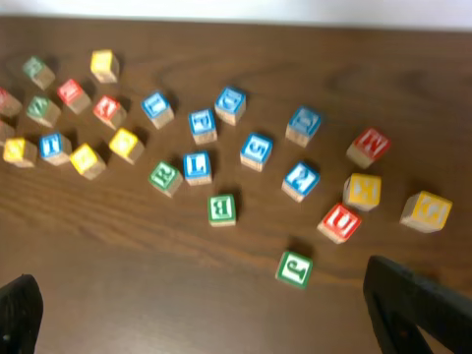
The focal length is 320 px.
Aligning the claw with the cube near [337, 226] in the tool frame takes 15.5 centimeters to the right and 12.0 centimeters down.
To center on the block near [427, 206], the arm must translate right.
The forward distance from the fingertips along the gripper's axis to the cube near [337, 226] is 21.6 centimeters.
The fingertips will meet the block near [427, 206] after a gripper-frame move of 24.5 centimeters to the right, 9.6 centimeters down and 21.6 centimeters forward.
